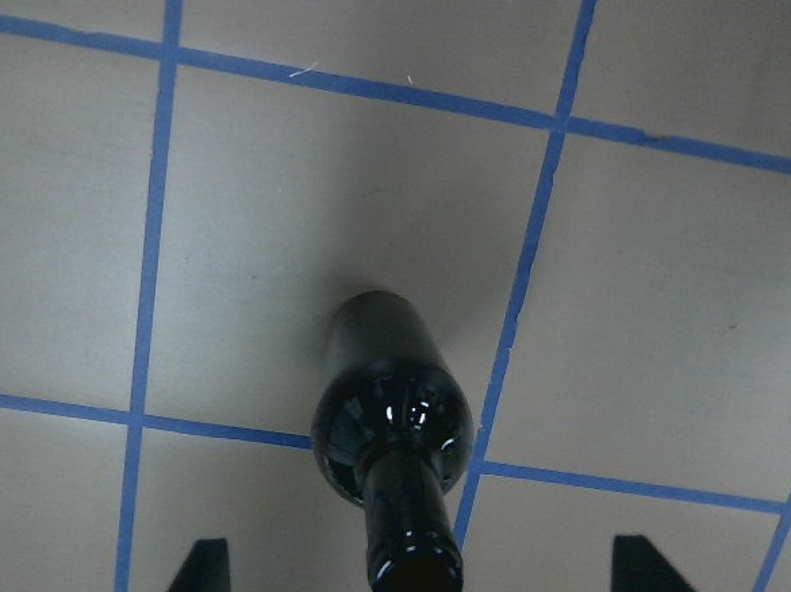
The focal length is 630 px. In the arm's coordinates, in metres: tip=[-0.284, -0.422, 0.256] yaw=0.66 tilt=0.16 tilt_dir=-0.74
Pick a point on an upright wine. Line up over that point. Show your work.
Upright wine: pixel (399, 406)
Where the gripper would land: (391, 406)
Gap right in the image ≈ 0.004 m
Gap up in the image ≈ 0.000 m
Image right, in the arm's axes = (cos(yaw), sin(yaw)) = (cos(0.66), sin(0.66)) = (0.790, 0.613)
Image up, in the arm's axes = (-sin(yaw), cos(yaw)) = (-0.613, 0.790)
Move = gap right × image right + gap up × image up = 0.004 × (0.790, 0.613) + 0.000 × (-0.613, 0.790) = (0.003, 0.002) m
New position = tip + move = (-0.284, -0.422) + (0.003, 0.002) = (-0.281, -0.420) m
Length of the move = √(0.003² + 0.002²) = 0.004 m
Lined up to begin with (within 0.02 m)? 0.004 < 0.02, so yes
